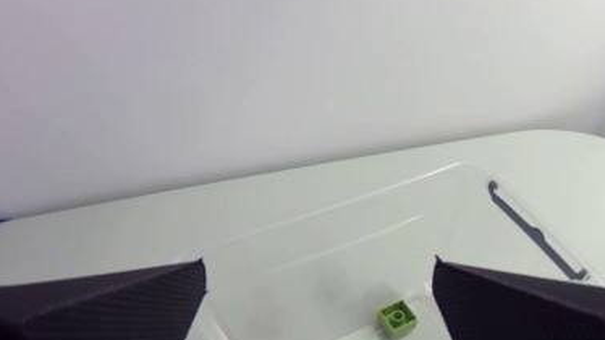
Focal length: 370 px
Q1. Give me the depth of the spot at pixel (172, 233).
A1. 49.3cm, roughly.

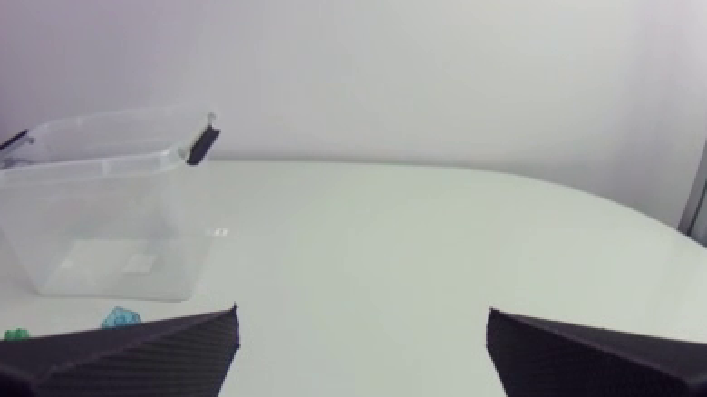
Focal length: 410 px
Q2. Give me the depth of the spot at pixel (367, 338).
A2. 38.0cm, roughly.

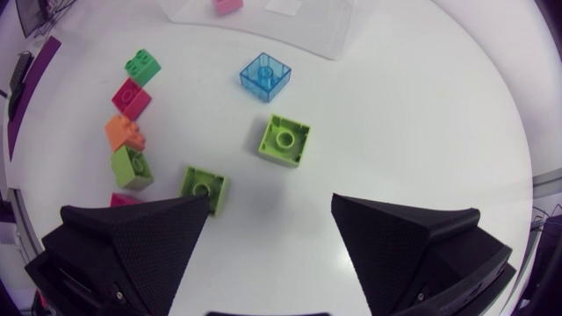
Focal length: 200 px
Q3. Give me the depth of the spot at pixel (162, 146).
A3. 16.4cm, roughly.

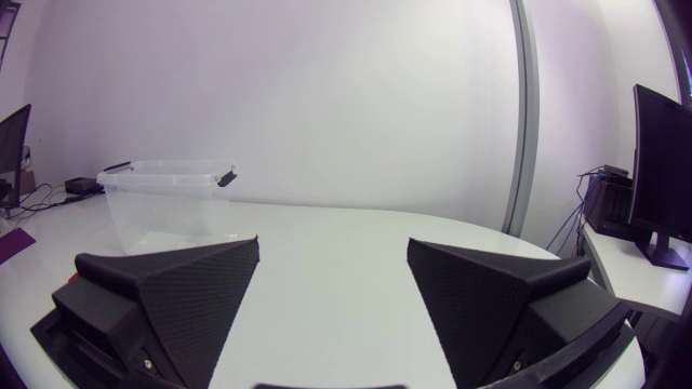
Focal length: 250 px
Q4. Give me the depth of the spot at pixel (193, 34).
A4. 67.3cm, roughly.

